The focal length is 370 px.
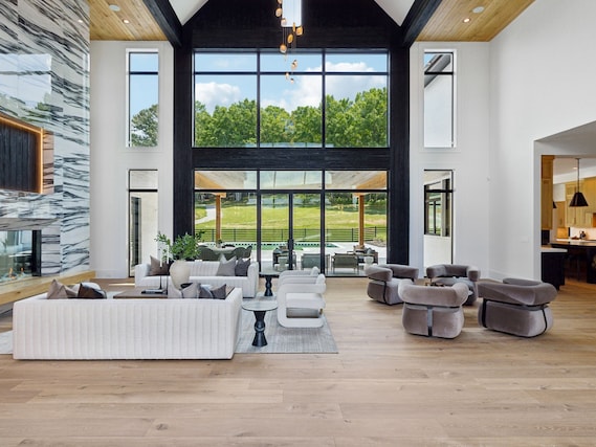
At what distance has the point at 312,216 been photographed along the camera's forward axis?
31.9ft

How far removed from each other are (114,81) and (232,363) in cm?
845

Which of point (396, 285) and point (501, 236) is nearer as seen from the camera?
point (396, 285)

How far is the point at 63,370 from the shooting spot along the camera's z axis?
12.2 feet

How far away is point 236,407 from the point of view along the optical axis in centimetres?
301

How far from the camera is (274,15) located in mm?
9391

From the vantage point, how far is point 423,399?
3.18 m

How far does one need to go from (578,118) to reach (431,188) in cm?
369

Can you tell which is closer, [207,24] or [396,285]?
[396,285]

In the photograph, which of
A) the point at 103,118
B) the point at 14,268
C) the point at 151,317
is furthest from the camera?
the point at 103,118

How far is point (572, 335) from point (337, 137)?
6.54 metres

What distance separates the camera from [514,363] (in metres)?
3.98

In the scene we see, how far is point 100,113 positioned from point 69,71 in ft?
6.73

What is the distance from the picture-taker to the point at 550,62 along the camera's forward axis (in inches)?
287

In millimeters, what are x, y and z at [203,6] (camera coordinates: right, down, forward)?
(-2389, -5492, 9384)

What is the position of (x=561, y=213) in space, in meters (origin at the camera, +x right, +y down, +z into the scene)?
(8.65, -0.34, 12.30)

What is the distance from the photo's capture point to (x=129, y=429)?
2.69 metres

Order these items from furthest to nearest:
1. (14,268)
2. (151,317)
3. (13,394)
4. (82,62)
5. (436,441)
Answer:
(82,62), (14,268), (151,317), (13,394), (436,441)

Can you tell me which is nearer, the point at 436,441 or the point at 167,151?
the point at 436,441

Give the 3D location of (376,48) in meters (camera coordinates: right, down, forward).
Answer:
(2.02, -4.51, 9.61)

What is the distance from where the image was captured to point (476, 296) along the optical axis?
660cm

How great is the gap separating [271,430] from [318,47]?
9.11 metres

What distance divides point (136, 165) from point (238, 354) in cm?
694
